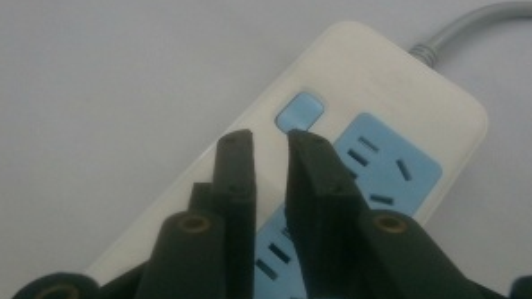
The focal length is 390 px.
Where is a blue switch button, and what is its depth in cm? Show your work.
Position in the image: (301, 113)
Edge pixels: (288, 103), (311, 126)
Apparent span = sqrt((311 - 288)^2 + (126 - 103)^2) = 33 px
Real span ≈ 1.2 cm
Distance from the camera = focal length * real span / apparent span = 390 * 1.2 / 33 = 14.2 cm
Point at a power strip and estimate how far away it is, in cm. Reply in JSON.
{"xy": [359, 93], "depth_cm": 14.3}
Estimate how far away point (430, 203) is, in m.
0.13
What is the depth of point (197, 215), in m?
0.07
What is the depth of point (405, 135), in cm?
13.7
